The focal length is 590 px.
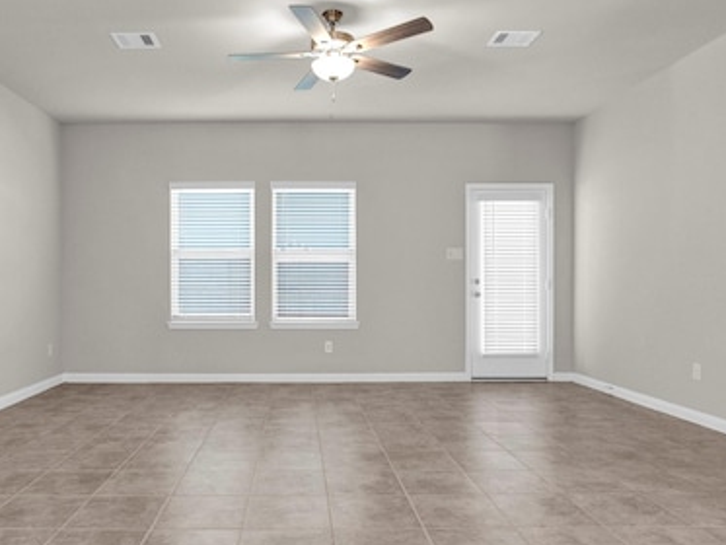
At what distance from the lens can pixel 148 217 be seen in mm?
6129

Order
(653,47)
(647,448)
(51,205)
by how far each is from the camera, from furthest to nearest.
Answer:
(51,205) → (653,47) → (647,448)

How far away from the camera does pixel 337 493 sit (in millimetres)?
2893

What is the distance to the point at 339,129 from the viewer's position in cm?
641

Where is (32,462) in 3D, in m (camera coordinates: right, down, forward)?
(-1.96, 1.12, 3.26)

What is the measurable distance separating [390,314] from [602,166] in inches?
100

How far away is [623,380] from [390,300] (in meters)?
2.32

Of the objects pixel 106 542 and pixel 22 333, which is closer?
pixel 106 542

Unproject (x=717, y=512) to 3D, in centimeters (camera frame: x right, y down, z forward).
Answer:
(158, 109, 285)

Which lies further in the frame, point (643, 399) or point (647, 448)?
point (643, 399)

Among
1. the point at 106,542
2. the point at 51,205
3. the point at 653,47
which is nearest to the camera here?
the point at 106,542

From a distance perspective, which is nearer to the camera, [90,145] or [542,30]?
[542,30]

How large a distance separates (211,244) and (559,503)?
4456 mm

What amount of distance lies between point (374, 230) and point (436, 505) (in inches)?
156

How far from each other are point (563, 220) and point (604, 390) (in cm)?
184

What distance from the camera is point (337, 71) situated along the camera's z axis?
367 centimetres

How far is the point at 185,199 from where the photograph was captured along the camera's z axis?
623cm

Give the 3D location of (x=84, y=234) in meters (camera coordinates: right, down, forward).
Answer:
(-3.00, -0.41, 6.04)

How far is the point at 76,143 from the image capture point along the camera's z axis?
6073 millimetres

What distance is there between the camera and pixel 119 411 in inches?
184

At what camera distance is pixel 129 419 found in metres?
4.41

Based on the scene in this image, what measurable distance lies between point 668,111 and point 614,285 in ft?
5.32

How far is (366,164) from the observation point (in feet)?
21.1
